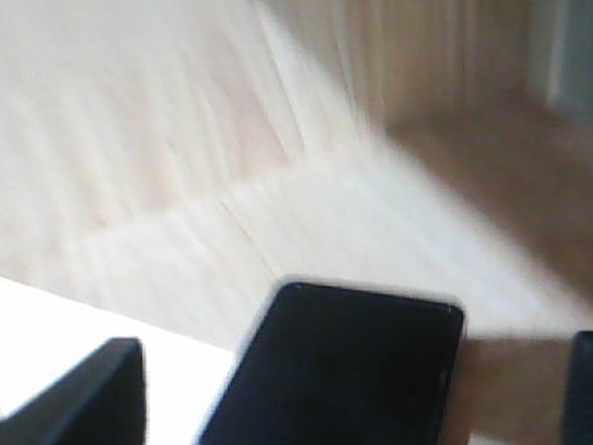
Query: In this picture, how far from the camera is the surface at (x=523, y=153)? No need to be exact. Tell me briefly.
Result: Along the camera's viewing axis, the surface at (x=523, y=153) is 15 in out.
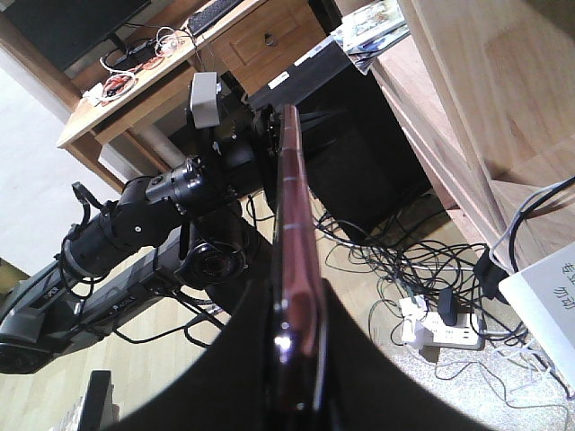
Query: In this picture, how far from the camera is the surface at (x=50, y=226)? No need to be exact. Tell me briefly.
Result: Along the camera's viewing axis, the surface at (x=50, y=226) is 98 in out.
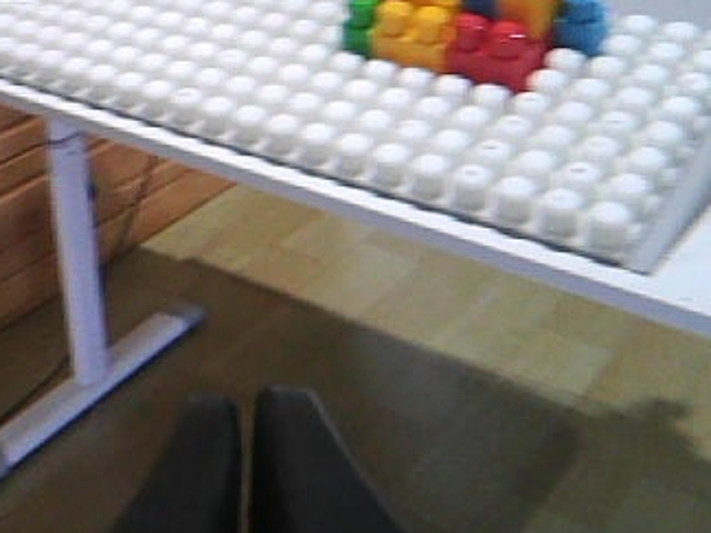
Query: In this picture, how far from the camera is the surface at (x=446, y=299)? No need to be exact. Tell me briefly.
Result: Along the camera's viewing axis, the surface at (x=446, y=299) is 74 in out.
